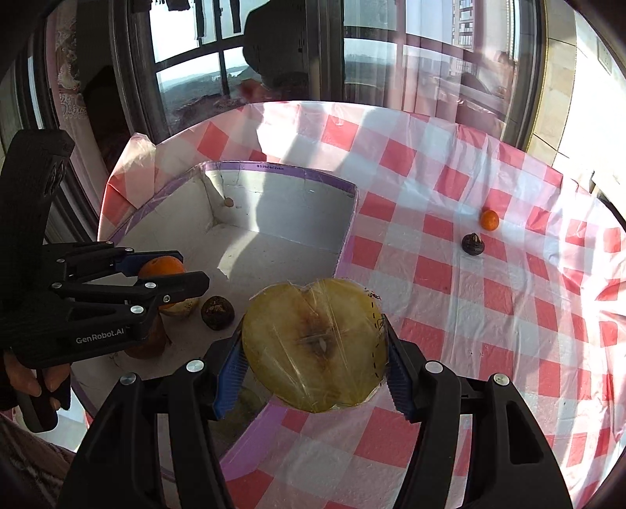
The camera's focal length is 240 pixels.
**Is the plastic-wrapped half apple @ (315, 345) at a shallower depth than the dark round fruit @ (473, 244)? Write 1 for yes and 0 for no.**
1

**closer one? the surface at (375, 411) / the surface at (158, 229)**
the surface at (375, 411)

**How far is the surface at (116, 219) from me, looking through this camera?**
22.4cm

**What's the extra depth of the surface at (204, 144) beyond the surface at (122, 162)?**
11.4cm

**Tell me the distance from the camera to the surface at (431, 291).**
29.4cm

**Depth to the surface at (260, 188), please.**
31.9cm

